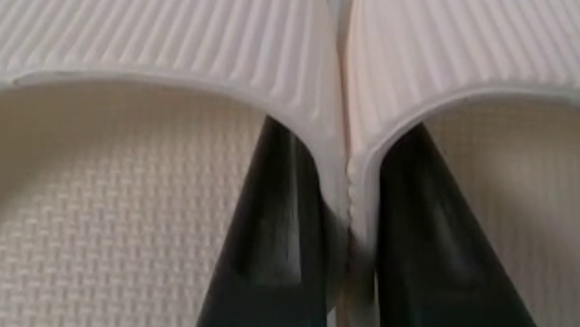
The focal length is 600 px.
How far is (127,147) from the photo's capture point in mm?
222

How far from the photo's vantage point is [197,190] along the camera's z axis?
0.714 ft

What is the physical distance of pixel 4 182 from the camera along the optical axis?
0.695 feet

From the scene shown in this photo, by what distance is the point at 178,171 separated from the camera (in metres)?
0.22

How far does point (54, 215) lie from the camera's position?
0.681 ft

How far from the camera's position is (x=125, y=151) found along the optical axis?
8.72 inches

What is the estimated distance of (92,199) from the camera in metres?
0.21

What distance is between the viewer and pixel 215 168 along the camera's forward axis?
22.4cm

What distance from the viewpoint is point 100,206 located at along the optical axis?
0.688ft
